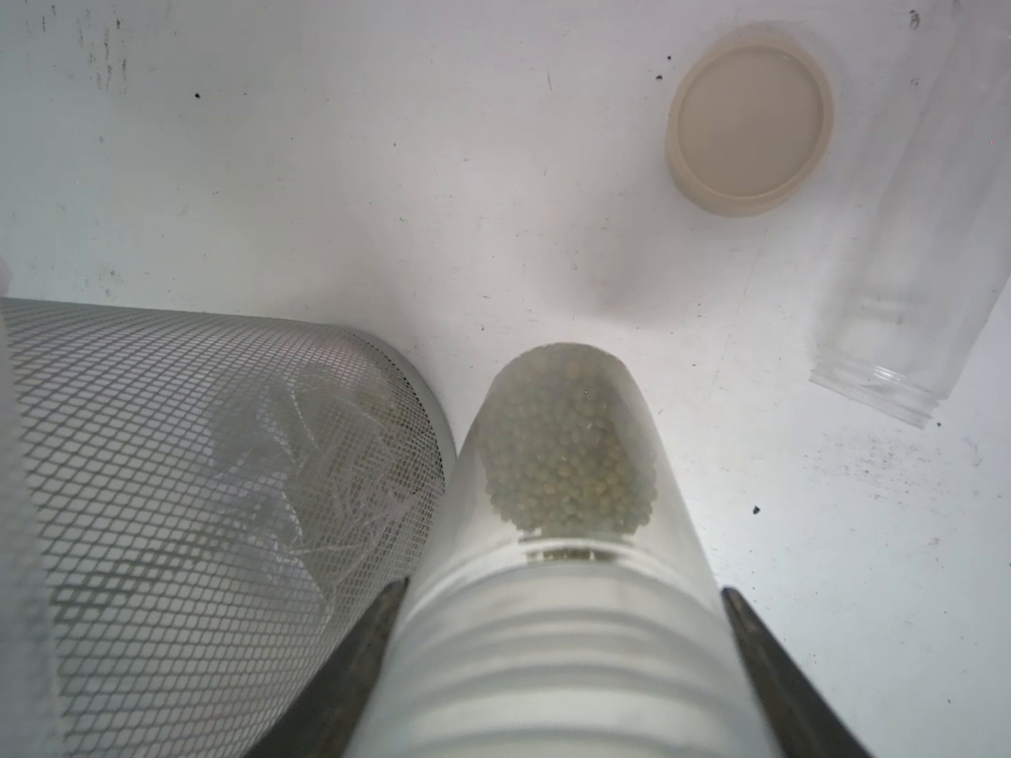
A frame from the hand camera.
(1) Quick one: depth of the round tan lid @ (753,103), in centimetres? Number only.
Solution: 24
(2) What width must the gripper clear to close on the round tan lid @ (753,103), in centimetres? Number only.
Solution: 8
